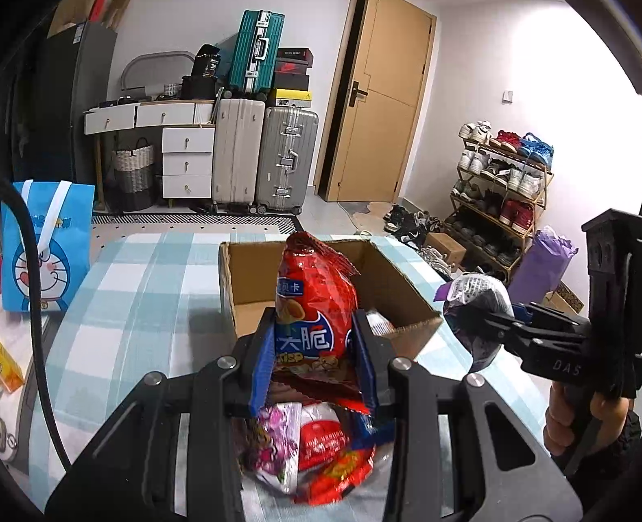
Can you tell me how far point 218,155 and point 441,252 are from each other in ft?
6.513

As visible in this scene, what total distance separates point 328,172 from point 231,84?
1678 mm

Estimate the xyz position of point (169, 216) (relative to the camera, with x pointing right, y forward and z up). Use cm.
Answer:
(-127.7, 180.9, 36.6)

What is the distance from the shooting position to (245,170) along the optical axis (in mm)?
1946

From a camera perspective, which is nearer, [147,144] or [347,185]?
[147,144]

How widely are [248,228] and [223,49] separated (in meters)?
1.626

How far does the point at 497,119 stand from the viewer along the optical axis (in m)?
1.791

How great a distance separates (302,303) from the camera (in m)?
0.102

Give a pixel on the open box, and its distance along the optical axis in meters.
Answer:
(387, 289), 0.363 meters

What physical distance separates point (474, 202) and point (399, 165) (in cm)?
163.2

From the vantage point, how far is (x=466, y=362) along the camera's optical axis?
1.277 ft

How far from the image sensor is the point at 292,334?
102 mm

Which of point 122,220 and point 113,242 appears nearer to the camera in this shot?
point 113,242

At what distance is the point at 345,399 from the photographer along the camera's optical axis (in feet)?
0.344

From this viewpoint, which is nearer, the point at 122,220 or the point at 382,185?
the point at 122,220

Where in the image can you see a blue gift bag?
(47, 247)

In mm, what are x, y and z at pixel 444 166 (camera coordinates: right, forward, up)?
(1529, 2673, 1145)

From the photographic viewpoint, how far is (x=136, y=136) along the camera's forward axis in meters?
1.778

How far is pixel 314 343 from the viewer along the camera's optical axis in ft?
0.331
